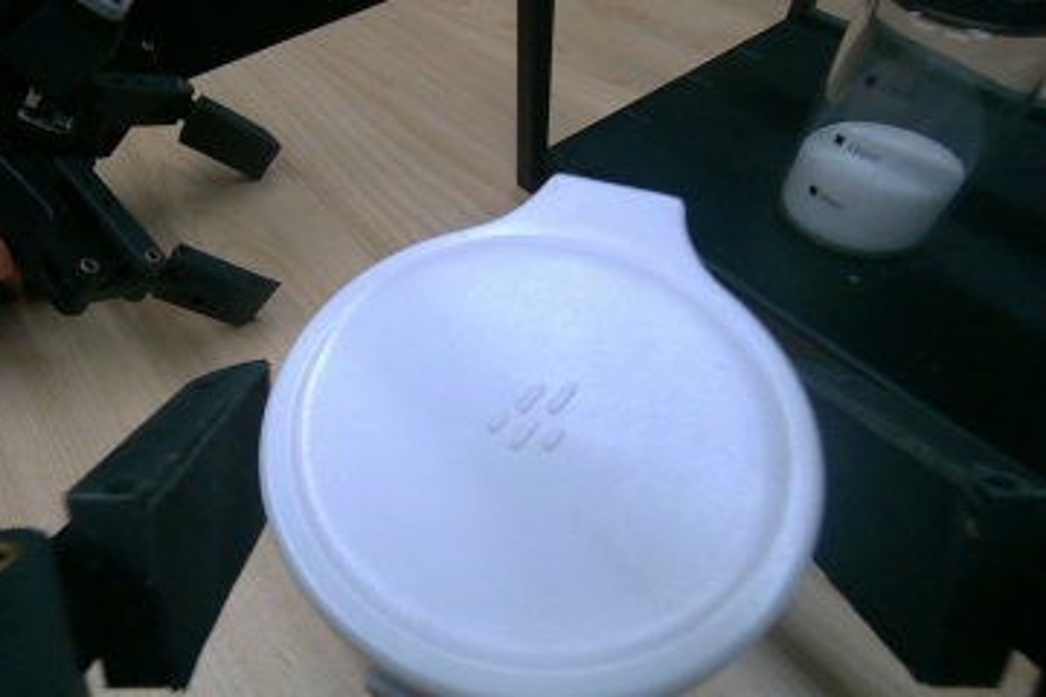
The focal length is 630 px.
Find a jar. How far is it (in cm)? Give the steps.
Location: (878, 161)
Edge pixels: (836, 58), (987, 146)
Size in the image = sqrt((987 - 836)**2 + (146 - 58)**2) = 175 px
Real size ~ 5.4 cm
Depth = focal length * real size / size in the image = 630 * 5.4 / 175 = 19.4 cm
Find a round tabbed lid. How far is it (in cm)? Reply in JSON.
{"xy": [538, 448], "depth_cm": 6.0}
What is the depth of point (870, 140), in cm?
20.4
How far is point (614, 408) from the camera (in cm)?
6.1
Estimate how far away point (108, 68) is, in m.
0.255
